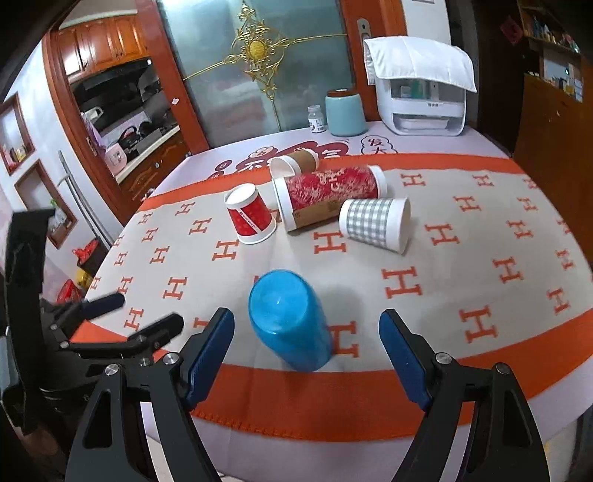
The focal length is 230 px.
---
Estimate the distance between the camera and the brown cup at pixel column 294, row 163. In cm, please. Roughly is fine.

41 centimeters

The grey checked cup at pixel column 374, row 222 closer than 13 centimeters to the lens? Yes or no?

no

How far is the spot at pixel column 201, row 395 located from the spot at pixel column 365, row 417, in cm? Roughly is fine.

19 centimeters

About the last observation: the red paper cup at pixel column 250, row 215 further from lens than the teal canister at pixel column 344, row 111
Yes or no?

no

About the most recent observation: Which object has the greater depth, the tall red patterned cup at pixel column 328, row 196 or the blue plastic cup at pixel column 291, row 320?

the tall red patterned cup

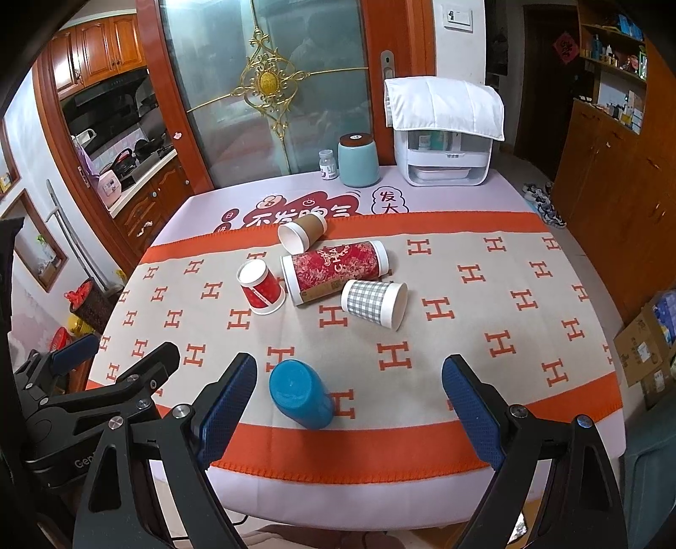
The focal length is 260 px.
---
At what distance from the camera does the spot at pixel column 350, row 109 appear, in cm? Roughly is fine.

68 centimeters

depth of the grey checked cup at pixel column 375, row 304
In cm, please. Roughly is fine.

37 centimeters

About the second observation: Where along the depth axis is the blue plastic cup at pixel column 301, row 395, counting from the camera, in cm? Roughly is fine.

26 centimeters

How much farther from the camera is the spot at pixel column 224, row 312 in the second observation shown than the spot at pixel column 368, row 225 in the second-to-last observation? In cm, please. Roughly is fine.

18 centimeters

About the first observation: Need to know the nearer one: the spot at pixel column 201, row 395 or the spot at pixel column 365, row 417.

the spot at pixel column 201, row 395

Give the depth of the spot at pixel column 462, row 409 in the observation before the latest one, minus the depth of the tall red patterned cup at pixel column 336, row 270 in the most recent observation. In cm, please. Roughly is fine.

-26 centimeters

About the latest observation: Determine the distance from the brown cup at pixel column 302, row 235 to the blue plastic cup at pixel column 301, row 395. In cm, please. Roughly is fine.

33 centimeters

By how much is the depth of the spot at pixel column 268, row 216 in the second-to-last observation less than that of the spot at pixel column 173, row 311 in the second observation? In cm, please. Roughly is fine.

12 centimeters

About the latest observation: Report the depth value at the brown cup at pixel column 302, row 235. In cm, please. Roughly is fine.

50 centimeters

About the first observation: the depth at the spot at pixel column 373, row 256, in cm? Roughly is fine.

31 centimeters

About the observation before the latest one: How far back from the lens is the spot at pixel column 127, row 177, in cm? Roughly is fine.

117 centimeters

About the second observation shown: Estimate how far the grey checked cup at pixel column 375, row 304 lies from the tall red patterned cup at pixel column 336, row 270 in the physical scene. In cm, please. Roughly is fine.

9 centimeters

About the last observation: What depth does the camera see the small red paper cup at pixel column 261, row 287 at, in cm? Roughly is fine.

41 centimeters

